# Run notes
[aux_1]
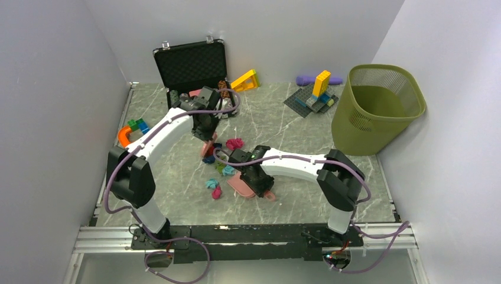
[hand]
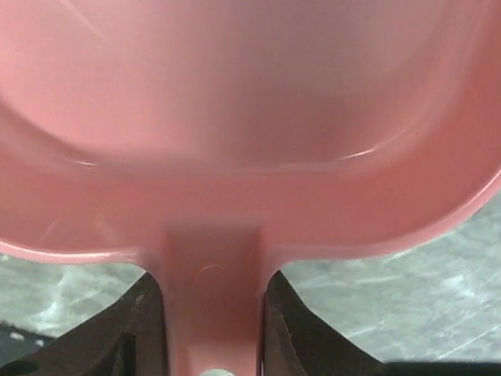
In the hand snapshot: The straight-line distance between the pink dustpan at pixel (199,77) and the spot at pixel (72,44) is 0.031 metres.
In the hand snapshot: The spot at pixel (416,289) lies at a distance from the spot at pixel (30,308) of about 0.164 metres.
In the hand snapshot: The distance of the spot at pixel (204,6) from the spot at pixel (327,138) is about 0.045 metres.
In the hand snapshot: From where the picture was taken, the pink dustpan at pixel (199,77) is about 0.126 metres away.
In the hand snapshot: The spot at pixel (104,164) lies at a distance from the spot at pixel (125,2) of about 0.041 metres.
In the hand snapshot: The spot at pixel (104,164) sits 0.132 metres from the camera.
